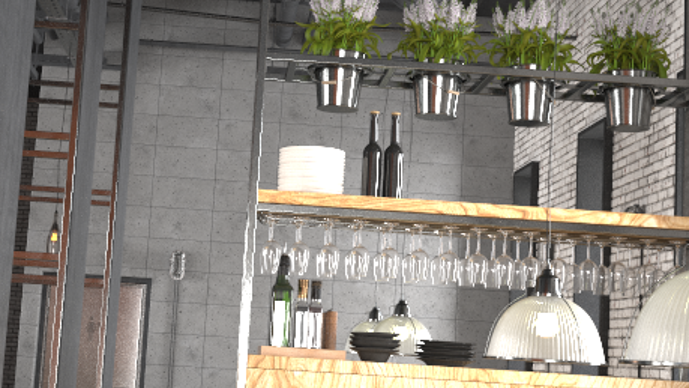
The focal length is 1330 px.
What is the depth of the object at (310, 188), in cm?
671.5
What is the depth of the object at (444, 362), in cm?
659.1
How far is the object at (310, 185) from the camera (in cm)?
671.6
